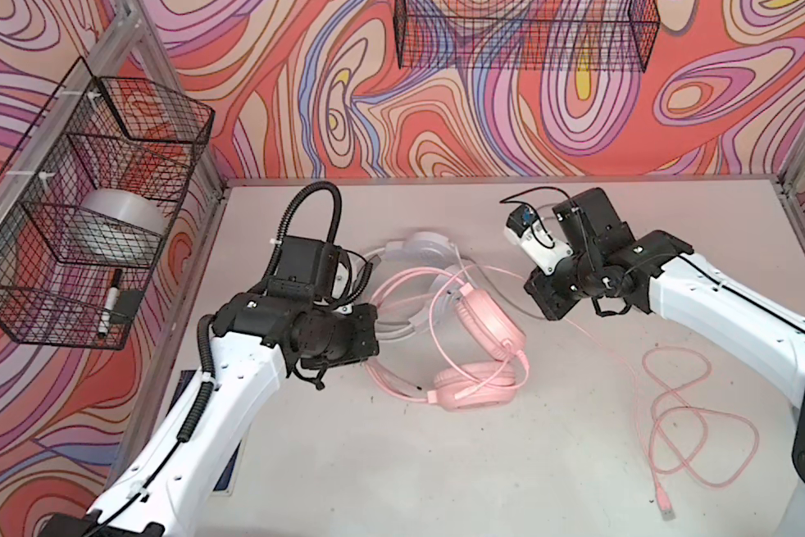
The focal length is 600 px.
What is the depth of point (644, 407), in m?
0.93
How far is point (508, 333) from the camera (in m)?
0.73
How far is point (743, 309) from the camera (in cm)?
55.0
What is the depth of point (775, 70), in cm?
111.3
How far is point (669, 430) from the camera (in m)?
0.90
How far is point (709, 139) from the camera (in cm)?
122.3
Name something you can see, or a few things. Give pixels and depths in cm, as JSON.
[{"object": "white tape roll", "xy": [106, 224], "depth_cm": 70.9}]
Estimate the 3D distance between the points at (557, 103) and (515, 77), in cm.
10.3
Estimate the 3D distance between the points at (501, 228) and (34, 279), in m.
0.57
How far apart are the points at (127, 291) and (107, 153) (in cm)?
18.3
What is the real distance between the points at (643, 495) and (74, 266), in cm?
81.7
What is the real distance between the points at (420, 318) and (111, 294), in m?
0.43
